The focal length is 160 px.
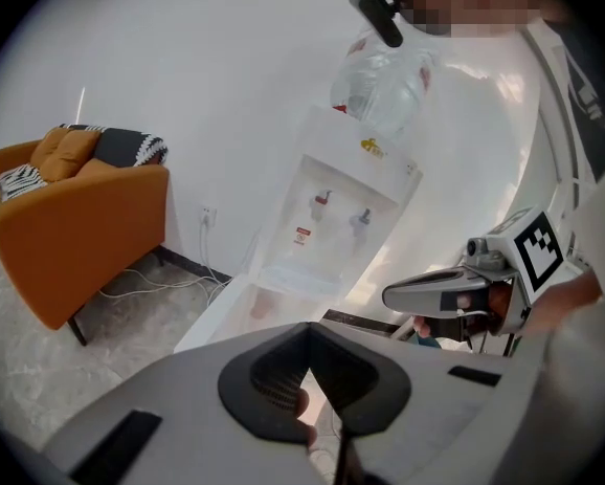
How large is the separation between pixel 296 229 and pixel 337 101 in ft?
1.12

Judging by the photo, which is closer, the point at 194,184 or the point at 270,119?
the point at 270,119

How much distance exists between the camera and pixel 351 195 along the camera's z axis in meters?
0.35

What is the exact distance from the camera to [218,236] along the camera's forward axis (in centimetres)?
68.6

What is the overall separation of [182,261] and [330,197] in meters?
0.87

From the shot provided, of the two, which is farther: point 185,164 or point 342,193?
point 185,164

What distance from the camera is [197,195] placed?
0.61 m

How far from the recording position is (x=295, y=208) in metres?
0.36

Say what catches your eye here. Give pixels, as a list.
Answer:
- orange armchair (73, 226)
- white water dispenser (354, 207)

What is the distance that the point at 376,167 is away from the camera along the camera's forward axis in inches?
11.32

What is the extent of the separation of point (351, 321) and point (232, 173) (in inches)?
40.93

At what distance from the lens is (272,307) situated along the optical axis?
0.66 meters

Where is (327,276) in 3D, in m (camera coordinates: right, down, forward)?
(0.072, 0.098, 0.449)

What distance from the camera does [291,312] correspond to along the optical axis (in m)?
0.64

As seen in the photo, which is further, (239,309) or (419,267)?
(419,267)

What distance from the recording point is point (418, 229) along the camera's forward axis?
2.128ft

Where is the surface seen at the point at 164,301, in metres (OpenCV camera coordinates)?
(-0.654, 0.273, 0.583)

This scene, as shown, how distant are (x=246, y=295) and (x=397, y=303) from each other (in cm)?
39.4
